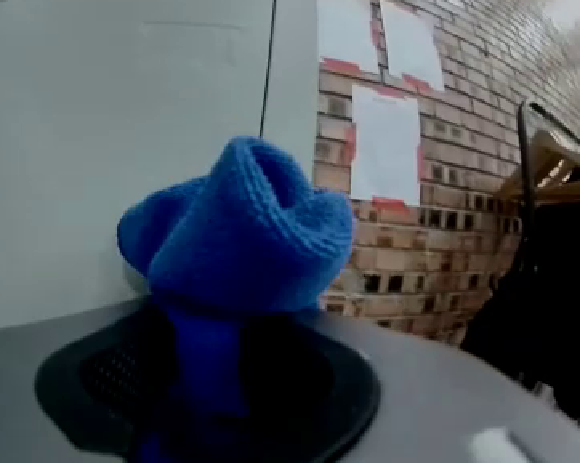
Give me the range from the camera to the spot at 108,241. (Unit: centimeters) 10.7
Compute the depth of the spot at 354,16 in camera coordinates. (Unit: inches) 23.0
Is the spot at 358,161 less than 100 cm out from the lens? Yes
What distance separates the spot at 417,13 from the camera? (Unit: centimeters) 65.5
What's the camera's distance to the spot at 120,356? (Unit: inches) 2.5
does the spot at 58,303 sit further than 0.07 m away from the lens Yes
